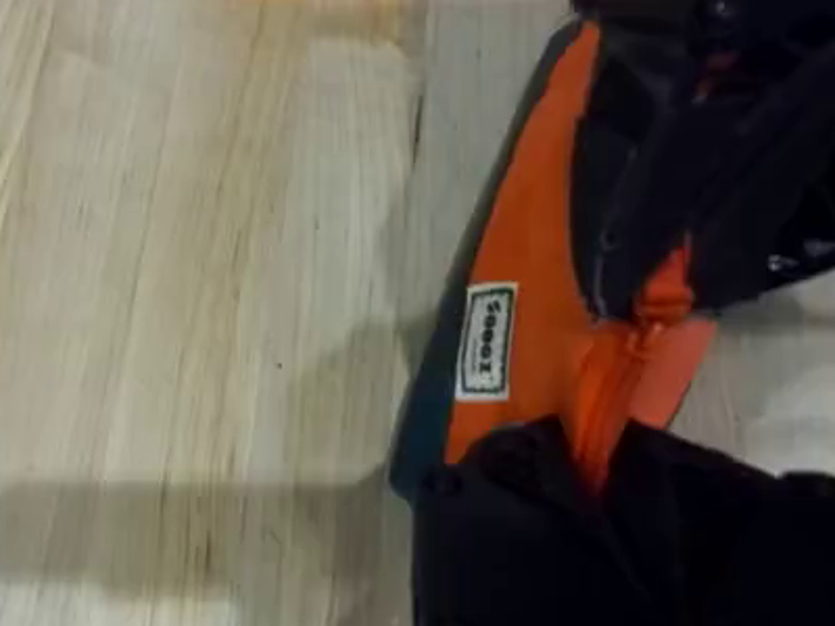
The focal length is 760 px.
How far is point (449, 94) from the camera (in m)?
0.302
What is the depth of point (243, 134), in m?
0.280
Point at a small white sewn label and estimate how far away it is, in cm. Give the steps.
Pixel: (493, 297)
Endpoints: (481, 399), (491, 283)
Apparent span = √((491 - 481)² + (399 - 283)²) = 116 px
Actual span ≈ 3.2 cm
Distance from the camera = focal length × actual span / apparent span = 760 × 3.2 / 116 = 21.0 cm
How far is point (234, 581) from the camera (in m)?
0.242
